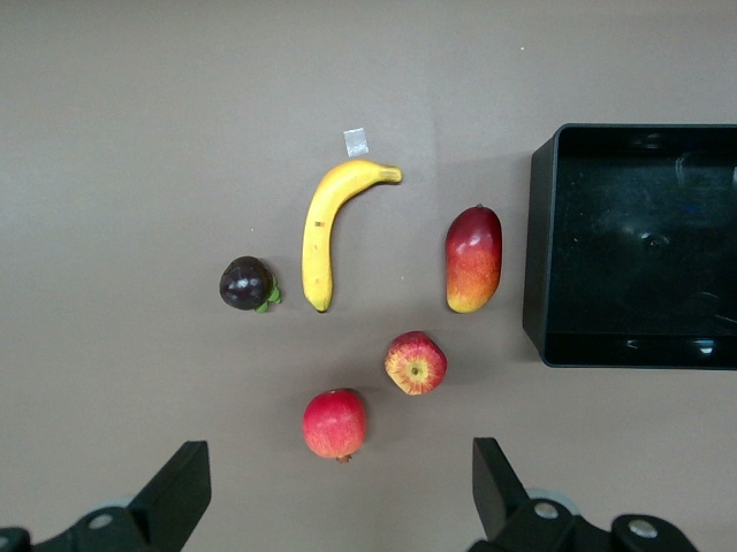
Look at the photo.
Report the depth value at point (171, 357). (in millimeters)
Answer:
Point (171, 357) is at a depth of 571 mm.
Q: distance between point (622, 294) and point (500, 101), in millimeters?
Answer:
In the real scene, point (622, 294) and point (500, 101) are separated by 274 mm, point to point.
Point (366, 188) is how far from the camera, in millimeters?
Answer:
From where the picture was taken, point (366, 188) is about 530 mm away.
